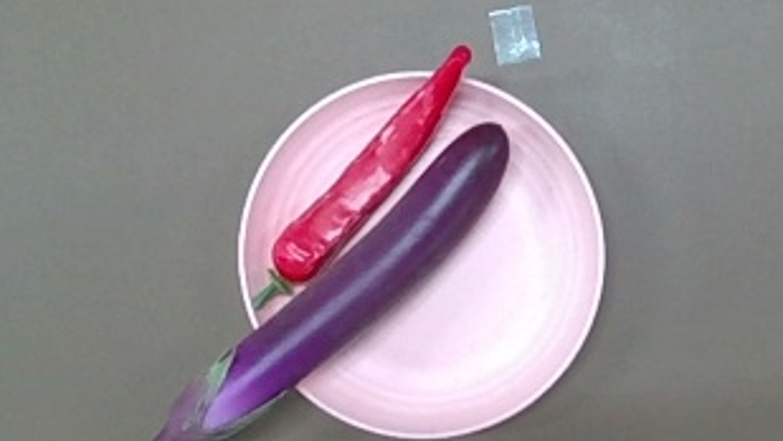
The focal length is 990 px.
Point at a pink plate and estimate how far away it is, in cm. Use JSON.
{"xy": [487, 333], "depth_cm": 54.4}
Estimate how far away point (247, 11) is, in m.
0.55
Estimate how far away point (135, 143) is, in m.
0.56
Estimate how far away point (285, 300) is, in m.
0.54
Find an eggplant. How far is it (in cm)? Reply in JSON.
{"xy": [419, 231], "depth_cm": 50.0}
